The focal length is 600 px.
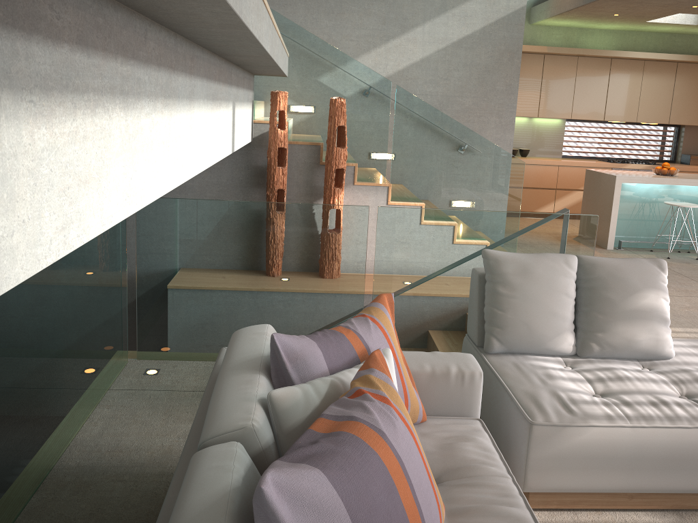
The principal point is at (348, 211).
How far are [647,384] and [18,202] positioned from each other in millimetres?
2600

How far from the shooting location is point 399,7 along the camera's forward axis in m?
6.65

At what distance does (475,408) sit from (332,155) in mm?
3277

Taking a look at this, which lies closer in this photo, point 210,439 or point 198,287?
point 210,439

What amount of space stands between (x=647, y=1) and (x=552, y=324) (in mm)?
5797

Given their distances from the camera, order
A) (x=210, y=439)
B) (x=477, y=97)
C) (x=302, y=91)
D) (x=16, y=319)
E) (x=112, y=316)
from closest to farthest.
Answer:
(x=210, y=439) < (x=16, y=319) < (x=112, y=316) < (x=302, y=91) < (x=477, y=97)

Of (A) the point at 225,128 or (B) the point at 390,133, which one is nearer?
(A) the point at 225,128

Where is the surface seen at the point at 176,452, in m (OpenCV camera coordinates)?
(-0.76, 1.07, 2.66)

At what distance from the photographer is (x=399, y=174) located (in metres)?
5.63

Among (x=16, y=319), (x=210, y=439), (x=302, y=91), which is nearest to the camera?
(x=210, y=439)

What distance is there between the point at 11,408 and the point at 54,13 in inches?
61.9

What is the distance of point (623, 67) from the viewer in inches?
362

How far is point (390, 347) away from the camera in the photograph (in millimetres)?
2096

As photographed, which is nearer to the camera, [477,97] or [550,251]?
[550,251]

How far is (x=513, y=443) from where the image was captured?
2.41 m

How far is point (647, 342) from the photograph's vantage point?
292 centimetres

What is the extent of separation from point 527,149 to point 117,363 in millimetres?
7735

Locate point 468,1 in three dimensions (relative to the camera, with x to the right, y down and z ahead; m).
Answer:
(1.33, -2.32, 6.68)

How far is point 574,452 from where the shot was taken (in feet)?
7.54

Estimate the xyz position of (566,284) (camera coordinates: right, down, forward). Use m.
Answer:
(1.06, 0.36, 2.94)

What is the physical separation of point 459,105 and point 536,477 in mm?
5109

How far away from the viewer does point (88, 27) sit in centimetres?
134

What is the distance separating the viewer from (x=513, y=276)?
9.53 ft
